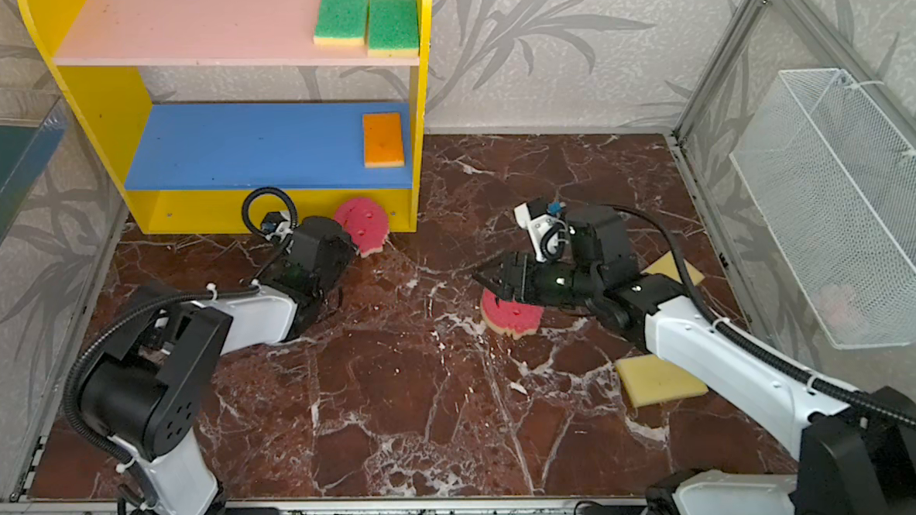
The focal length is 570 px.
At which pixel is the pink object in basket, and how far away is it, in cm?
(840, 310), 74.2 cm
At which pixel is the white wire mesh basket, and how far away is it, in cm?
(893, 262), 62.4 cm
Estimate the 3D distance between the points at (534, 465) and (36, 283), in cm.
82.4
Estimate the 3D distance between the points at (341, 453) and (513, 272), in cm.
36.8
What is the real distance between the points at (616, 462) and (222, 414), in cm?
58.2
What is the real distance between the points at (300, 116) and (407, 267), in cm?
34.1
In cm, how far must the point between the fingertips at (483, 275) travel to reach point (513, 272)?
9.1
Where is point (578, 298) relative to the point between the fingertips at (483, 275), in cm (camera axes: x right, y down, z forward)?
9.7, 0.8, -12.9
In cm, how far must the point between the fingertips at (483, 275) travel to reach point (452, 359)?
16.8
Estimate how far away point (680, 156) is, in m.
1.23
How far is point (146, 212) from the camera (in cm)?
106.5
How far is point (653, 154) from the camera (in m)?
1.21
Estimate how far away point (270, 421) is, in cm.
85.5
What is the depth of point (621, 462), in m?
0.82
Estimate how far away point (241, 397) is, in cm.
87.7
